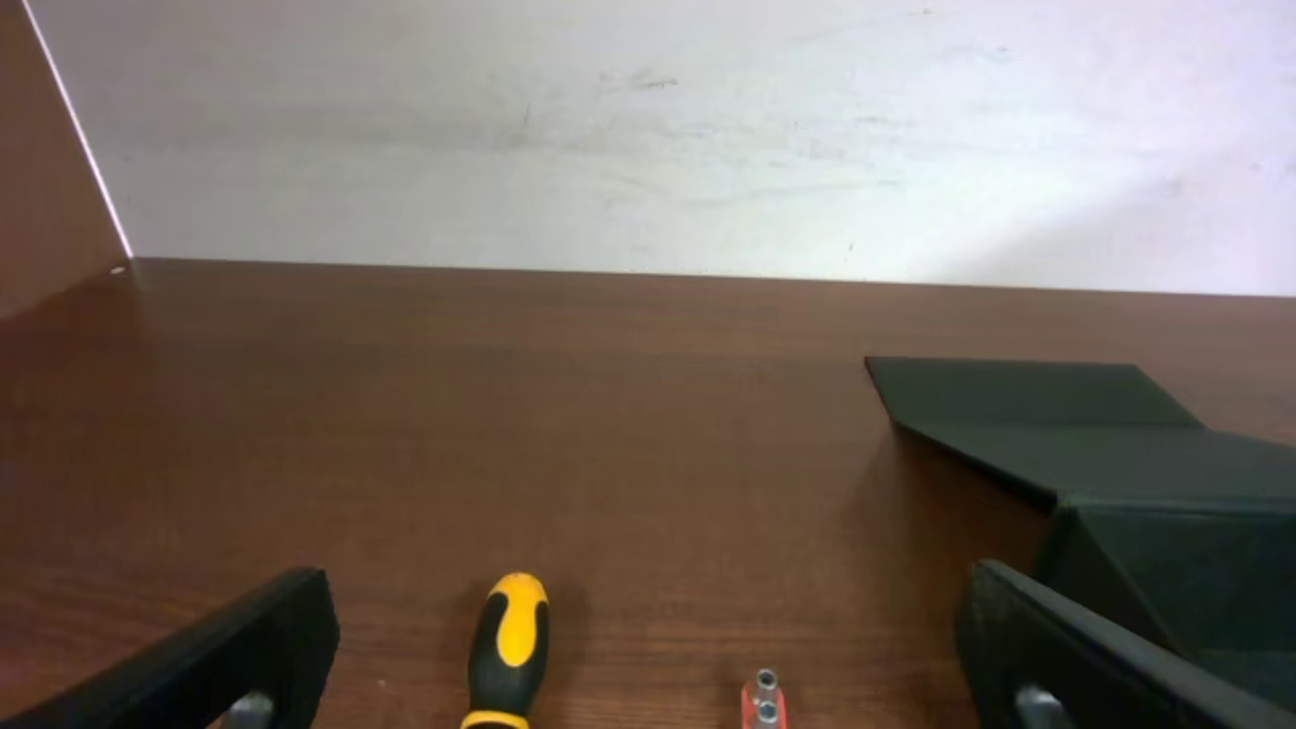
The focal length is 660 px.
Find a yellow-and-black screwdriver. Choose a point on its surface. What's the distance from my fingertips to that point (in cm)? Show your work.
Where the fingertips would meet: at (643, 598), depth ≈ 9.5 cm
Yellow-and-black screwdriver: at (511, 638), depth ≈ 24.8 cm
Ahead = object depth - fingertip depth = 24.8 - 9.5 = 15.3 cm
Right of the fingertips ≈ -5.2 cm
Down from the fingertips ≈ 7.0 cm
Straight-line distance = sqrt(ahead^2 + right^2 + down^2) = sqrt(15.3^2 + (-5.2)^2 + 7.0^2) = 17.6 cm
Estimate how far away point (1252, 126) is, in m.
0.538
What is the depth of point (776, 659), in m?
0.278
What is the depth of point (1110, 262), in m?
0.602
